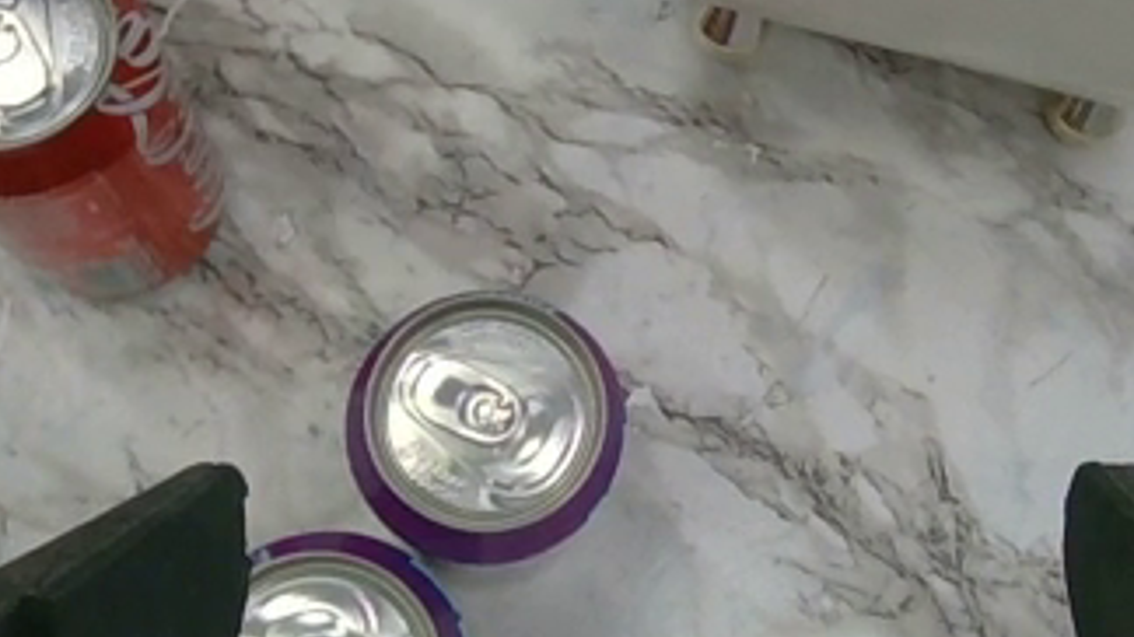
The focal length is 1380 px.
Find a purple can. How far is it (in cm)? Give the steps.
Position in the image: (484, 400)
Endpoints: (348, 428), (621, 428)
Span in the image = 621 − 348 = 273 px
Actual span ≈ 6.1 cm
Distance from the camera = focal length × actual span ÷ span in the image = 1380 × 6.1 ÷ 273 = 30.8 cm
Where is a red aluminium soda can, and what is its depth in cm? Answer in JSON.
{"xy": [19, 68], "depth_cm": 31.2}
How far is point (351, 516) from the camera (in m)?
0.410
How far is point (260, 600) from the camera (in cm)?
29.5
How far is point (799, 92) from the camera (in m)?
0.468
